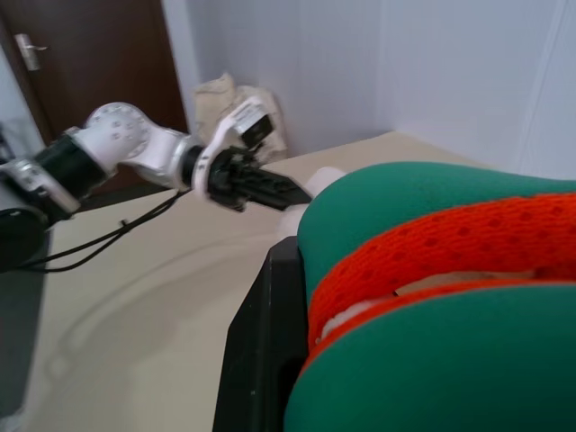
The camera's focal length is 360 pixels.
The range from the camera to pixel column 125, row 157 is 362 millimetres.
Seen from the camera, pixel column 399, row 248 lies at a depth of 62 millimetres.
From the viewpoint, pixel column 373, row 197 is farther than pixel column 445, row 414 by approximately 26 millimetres.
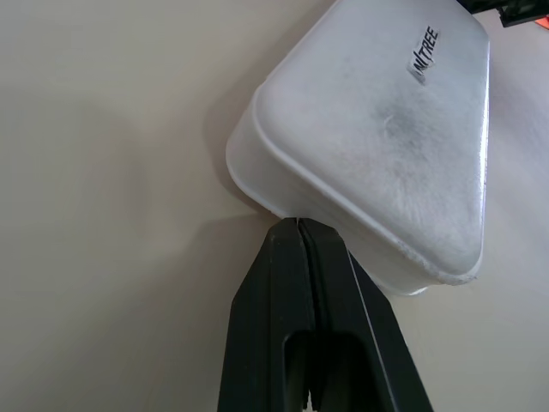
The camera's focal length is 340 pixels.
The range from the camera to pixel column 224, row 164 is 107 millimetres.
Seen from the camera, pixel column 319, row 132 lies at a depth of 89 millimetres.
